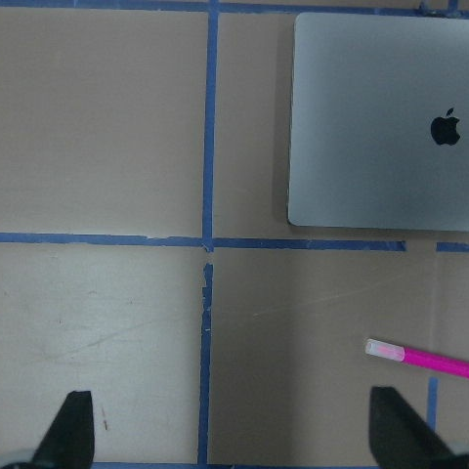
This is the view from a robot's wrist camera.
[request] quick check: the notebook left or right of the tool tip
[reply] Measured against the claw, the notebook lies right.
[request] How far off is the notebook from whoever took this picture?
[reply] The notebook has a depth from the camera of 45.9 cm.
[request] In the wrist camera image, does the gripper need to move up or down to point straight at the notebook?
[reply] In the gripper's camera frame, the direction toward the notebook is up.
